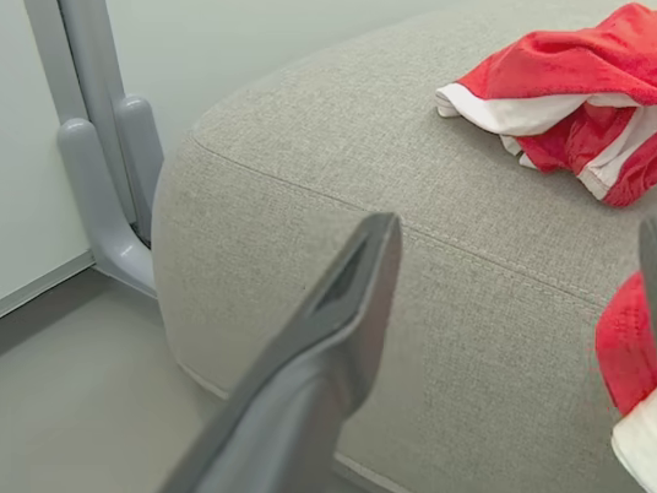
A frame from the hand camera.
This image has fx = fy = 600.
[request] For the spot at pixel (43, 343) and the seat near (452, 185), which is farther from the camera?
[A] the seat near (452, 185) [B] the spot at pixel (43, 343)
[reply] B
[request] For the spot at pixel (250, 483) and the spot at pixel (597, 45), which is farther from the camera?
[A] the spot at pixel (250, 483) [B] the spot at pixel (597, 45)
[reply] B
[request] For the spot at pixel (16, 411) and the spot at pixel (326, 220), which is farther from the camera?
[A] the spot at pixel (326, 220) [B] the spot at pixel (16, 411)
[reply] B
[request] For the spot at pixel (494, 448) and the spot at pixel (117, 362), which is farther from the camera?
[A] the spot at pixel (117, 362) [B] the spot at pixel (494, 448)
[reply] A
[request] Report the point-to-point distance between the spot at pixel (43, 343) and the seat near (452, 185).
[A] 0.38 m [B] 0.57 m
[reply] B
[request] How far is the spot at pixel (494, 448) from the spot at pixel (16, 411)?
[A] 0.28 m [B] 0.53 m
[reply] B
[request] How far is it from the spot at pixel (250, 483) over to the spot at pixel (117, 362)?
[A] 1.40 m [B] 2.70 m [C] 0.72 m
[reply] C
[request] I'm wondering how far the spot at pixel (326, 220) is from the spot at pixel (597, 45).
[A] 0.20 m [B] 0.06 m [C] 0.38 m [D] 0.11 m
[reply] A
